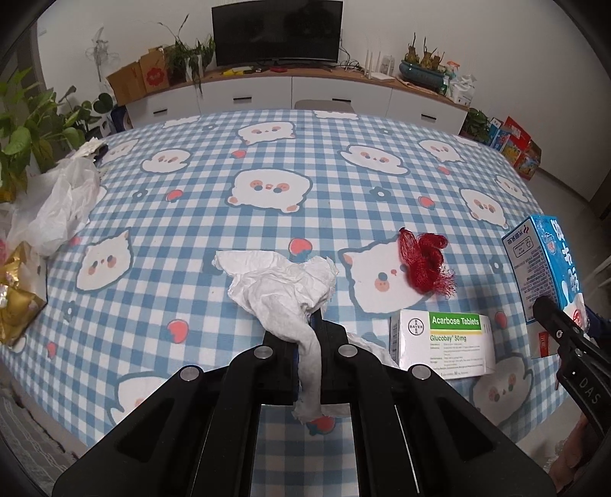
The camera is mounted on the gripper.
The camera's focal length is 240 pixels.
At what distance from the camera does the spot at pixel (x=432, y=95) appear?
Around 1.027 m.
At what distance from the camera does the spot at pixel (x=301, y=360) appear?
Around 0.085 m.
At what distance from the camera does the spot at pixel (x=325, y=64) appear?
Around 1.113 m.
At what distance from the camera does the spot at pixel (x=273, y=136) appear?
Around 0.362 m.
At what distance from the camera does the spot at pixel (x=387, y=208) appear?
Around 0.276 m.
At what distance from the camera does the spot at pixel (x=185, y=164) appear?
Around 0.317 m.
